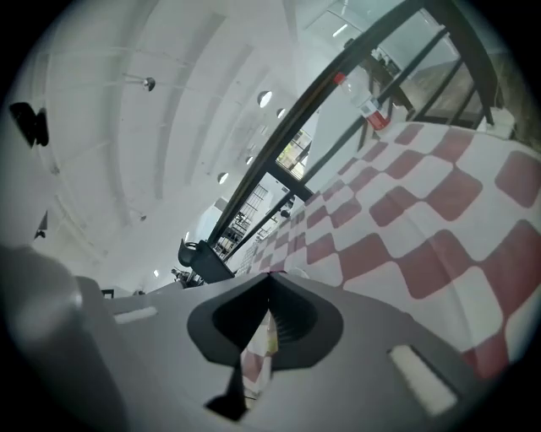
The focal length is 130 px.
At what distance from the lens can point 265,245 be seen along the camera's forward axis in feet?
2.188

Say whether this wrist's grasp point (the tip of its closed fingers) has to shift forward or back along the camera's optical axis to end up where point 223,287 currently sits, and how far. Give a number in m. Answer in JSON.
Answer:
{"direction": "back", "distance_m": 0.028}

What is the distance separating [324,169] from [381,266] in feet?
1.673

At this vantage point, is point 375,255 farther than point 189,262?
No

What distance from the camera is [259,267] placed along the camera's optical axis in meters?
0.537

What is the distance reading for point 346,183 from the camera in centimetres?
36.4

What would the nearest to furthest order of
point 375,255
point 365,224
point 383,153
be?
point 375,255
point 365,224
point 383,153

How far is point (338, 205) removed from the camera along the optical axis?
1.112 ft

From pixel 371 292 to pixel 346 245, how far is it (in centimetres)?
11.2

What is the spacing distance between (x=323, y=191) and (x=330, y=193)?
0.187 ft

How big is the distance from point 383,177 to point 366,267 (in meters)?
0.215

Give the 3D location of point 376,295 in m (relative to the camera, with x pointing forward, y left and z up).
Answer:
(0.131, -0.151, -0.116)

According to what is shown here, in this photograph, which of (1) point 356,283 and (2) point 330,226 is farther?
(2) point 330,226

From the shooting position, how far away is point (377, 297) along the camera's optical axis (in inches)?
5.05

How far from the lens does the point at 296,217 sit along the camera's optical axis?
1.786 feet

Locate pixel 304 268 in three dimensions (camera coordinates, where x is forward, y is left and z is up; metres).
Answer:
(0.306, -0.088, -0.140)

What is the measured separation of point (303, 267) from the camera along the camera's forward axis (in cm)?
31.0

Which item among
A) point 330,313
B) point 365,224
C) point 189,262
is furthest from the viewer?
point 189,262

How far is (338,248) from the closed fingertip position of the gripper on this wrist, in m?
0.216

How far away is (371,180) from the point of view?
0.270 metres

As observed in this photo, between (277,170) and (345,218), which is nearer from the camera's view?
(345,218)

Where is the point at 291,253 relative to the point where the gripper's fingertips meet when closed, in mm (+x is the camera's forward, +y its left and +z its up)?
(297, -76, -77)

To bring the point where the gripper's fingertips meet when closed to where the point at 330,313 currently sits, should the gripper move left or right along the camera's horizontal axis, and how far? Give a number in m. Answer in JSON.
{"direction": "right", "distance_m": 0.037}

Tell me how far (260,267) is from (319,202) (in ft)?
1.182

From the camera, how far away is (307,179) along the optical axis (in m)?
0.593

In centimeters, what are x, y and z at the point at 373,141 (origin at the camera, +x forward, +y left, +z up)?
(33.7, -35.8, 25.3)

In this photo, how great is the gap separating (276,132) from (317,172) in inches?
10.27
